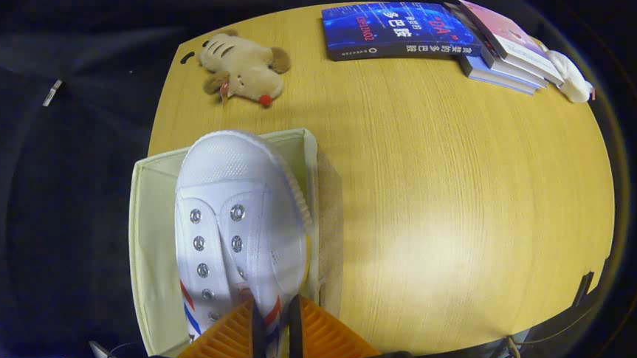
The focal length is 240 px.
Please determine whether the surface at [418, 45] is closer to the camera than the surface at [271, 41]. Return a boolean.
True
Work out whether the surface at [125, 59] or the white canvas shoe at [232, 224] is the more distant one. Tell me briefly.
The surface at [125, 59] is the farther one.
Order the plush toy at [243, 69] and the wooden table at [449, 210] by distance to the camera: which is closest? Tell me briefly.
It looks like the wooden table is nearer.
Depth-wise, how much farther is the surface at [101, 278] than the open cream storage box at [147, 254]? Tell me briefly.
It's 29.8 centimeters farther away.
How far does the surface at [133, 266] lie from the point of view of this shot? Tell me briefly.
About 20.0 centimeters from the camera.
